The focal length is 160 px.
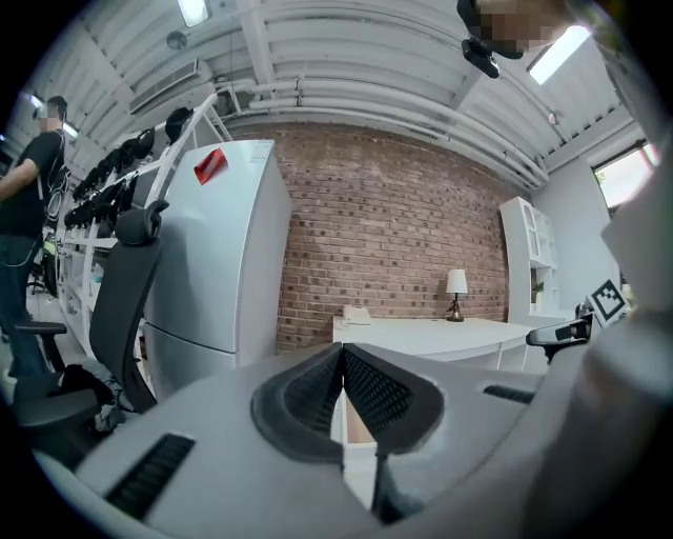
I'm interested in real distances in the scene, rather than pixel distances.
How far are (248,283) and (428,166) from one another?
173.8 cm

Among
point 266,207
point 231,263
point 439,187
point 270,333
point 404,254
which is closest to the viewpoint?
point 231,263

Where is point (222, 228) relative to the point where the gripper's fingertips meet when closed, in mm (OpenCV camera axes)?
(-411, -186, 361)

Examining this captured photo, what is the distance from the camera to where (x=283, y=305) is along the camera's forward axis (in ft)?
3.39

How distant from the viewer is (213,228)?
1.534ft

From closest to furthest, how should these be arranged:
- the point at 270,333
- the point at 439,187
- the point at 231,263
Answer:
1. the point at 231,263
2. the point at 270,333
3. the point at 439,187

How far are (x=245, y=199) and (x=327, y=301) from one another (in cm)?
78.2

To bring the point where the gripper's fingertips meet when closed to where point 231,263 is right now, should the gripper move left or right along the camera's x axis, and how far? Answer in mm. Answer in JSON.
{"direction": "left", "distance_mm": 357}

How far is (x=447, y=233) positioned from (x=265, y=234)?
4.481 ft

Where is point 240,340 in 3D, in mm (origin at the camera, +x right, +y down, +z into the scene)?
(-353, 264, 487)

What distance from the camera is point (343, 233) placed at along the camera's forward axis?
1.12m

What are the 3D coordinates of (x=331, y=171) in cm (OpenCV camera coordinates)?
(-5.4, -78.4, 117.5)

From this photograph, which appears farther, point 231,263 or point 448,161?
point 448,161

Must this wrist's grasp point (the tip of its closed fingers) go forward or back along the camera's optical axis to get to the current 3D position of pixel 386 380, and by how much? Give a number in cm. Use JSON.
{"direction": "back", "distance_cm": 5.3}

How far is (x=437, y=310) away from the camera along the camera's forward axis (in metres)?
1.10

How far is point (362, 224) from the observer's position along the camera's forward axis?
3.730ft

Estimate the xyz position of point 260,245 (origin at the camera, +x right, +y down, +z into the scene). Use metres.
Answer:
(-0.330, -0.091, 0.626)

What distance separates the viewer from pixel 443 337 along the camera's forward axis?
0.62 meters

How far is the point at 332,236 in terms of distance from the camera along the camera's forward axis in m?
1.11

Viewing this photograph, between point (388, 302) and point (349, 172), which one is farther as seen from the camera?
point (349, 172)

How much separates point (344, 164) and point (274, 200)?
798mm

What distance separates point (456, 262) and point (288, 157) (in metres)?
1.69

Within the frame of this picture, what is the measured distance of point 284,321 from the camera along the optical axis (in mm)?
1021

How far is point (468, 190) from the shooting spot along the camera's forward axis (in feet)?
4.16

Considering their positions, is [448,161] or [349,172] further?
[448,161]

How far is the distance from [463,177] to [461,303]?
1.30 meters

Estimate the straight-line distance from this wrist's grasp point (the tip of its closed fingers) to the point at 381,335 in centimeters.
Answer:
64.5
